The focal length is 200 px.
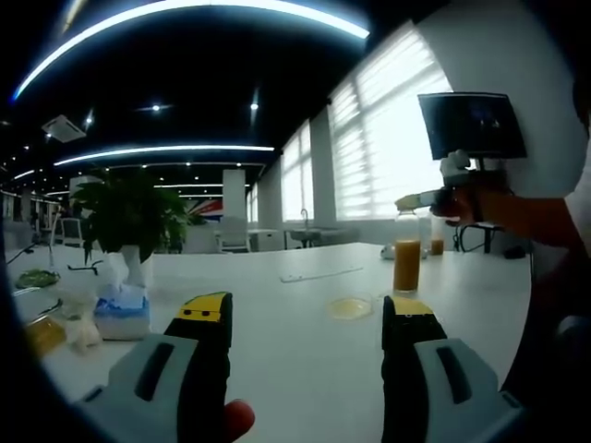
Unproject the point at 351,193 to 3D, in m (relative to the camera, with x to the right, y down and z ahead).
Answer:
(0.564, -0.230, 2.176)

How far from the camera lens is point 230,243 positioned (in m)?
2.892

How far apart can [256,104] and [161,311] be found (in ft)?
10.906

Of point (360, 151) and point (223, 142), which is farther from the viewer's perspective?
point (223, 142)

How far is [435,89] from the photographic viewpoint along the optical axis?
3.423 ft

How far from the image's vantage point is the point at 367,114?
1859mm

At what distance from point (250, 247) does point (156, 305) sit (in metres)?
2.957

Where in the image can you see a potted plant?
(129, 217)

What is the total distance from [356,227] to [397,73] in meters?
1.697

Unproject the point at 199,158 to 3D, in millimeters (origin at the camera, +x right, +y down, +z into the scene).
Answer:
(-2549, -1368, 4231)

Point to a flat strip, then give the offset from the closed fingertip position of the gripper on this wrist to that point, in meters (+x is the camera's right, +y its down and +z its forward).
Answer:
[319,274], offset (0.062, 0.163, 0.535)

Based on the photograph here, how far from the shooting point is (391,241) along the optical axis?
1599 mm

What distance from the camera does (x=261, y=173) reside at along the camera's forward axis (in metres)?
5.747

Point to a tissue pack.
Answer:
(120, 312)

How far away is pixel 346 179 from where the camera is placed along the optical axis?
88.52 inches

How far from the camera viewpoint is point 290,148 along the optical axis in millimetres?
4113

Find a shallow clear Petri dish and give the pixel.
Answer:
(351, 306)

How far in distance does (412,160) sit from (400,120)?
1.329ft

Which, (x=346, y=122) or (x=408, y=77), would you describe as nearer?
(x=408, y=77)

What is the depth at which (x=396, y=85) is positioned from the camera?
4.618 ft

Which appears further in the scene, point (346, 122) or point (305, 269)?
point (346, 122)

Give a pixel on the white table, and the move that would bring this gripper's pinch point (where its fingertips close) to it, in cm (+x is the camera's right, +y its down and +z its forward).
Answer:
(295,351), offset (-0.6, 15.7, 11.7)
